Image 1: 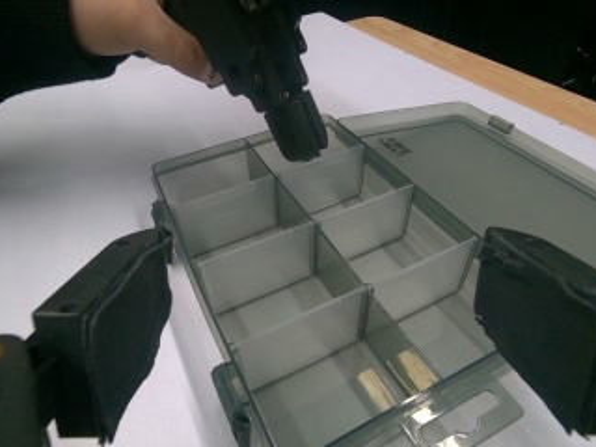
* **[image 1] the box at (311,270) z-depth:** 0.232m
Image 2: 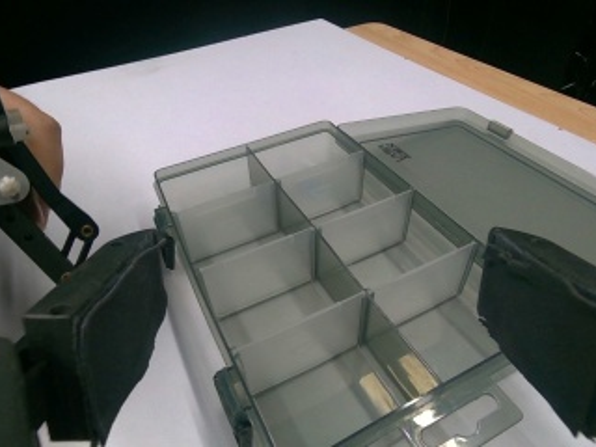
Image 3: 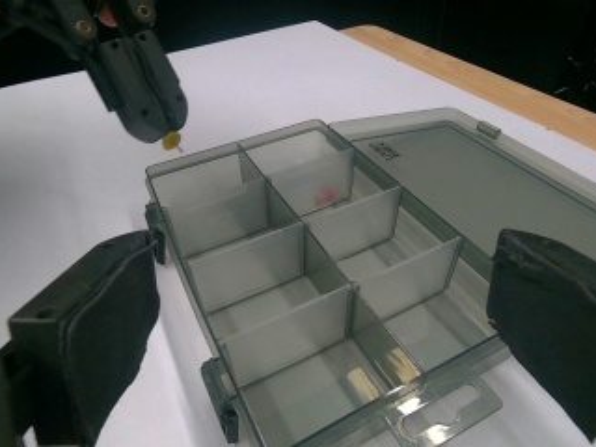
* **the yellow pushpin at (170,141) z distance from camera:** 0.171m
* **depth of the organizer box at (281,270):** 0.230m
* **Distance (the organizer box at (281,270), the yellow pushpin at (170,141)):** 0.097m
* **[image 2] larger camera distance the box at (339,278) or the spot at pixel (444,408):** the box at (339,278)
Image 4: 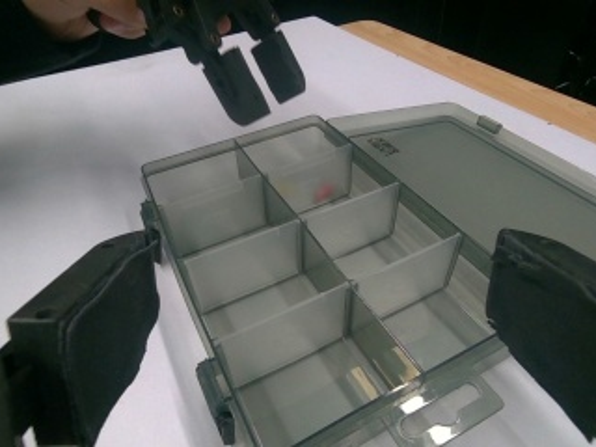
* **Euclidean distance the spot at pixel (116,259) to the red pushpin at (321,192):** 0.209m
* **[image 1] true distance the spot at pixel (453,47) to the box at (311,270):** 0.441m
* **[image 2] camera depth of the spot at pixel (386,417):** 0.139m
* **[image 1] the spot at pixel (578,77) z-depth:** 1.470m
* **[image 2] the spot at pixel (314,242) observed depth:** 0.216m
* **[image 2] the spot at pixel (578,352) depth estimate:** 0.067m
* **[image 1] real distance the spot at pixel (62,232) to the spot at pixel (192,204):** 0.112m
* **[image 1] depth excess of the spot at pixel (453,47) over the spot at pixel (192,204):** 0.302m
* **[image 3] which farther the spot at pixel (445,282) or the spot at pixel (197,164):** the spot at pixel (197,164)
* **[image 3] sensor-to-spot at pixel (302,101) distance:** 0.418m
